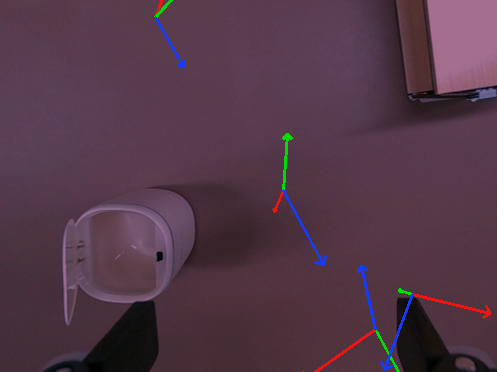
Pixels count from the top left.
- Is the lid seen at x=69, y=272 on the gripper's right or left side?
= left
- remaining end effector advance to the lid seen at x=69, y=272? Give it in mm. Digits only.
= 301
